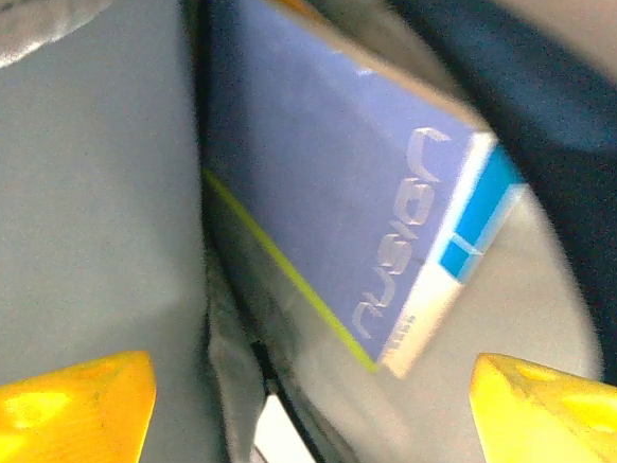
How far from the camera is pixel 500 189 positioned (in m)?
0.135

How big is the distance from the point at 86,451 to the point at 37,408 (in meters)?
0.013

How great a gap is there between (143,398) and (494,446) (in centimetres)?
7.4

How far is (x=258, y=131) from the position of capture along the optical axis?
23.7cm

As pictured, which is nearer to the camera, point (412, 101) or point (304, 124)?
point (412, 101)

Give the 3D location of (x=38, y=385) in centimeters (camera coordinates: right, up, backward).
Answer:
(-4.9, -2.8, -7.5)

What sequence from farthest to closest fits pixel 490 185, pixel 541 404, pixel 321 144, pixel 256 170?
pixel 256 170 → pixel 321 144 → pixel 490 185 → pixel 541 404

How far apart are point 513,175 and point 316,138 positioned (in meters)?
0.092

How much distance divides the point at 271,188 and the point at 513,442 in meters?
0.190

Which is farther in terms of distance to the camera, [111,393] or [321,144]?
[321,144]

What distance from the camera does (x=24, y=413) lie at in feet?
0.241

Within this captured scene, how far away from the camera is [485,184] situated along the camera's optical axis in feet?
0.453

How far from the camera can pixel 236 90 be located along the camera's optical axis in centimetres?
24.0

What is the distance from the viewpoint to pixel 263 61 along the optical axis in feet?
0.684

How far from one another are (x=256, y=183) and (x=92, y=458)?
0.201m

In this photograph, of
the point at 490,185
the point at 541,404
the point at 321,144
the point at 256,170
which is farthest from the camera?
the point at 256,170

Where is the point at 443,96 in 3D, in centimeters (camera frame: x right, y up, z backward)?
(4.6, 4.6, -14.1)

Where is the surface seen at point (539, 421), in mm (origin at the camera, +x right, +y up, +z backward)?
(38, -31, -68)

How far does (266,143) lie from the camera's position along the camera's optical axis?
234 mm

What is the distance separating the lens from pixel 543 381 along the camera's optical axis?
7.7 centimetres

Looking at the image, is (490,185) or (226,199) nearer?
(490,185)

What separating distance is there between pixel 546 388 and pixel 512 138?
0.091m

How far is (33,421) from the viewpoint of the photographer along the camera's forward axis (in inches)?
2.88
